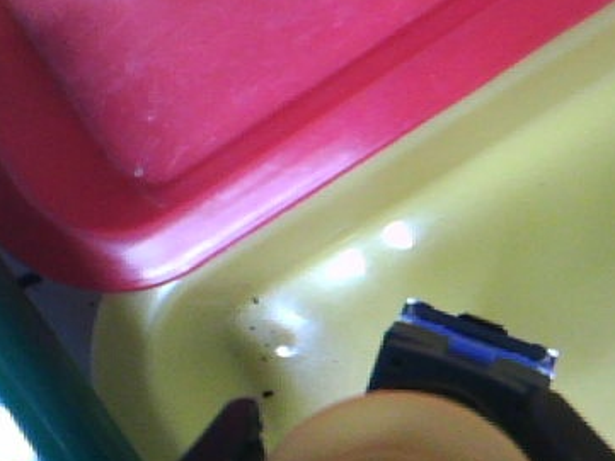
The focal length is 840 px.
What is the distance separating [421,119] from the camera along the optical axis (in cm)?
17.9

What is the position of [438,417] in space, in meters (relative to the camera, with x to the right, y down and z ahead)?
(0.015, 0.021, 0.094)

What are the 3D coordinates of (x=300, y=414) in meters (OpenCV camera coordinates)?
(-0.002, 0.048, 0.220)

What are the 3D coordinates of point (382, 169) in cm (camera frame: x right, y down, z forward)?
(1.6, -1.3, 18.3)

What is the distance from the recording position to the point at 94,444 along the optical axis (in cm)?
16.3

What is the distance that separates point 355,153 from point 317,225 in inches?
0.90

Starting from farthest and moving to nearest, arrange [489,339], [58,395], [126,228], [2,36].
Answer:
[2,36], [126,228], [58,395], [489,339]

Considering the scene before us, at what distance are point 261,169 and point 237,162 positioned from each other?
0.033ft

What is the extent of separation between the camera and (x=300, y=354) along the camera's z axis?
0.219 meters

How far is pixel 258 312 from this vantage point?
8.65 inches

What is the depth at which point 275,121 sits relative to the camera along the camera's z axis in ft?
0.685

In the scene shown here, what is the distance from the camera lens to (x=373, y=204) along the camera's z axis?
0.203 meters

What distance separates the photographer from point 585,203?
0.670 ft

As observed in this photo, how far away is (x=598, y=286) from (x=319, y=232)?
0.071m

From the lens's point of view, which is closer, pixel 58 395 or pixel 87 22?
pixel 58 395

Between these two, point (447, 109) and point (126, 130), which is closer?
point (447, 109)

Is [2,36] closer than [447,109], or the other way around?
[447,109]

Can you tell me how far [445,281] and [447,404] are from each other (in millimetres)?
116

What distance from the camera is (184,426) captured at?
0.196 meters

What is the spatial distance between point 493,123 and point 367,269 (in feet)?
0.165

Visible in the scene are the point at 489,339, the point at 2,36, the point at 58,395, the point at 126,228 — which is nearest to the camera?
the point at 489,339

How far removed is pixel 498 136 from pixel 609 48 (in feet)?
0.108

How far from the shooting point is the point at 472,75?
17.6 cm
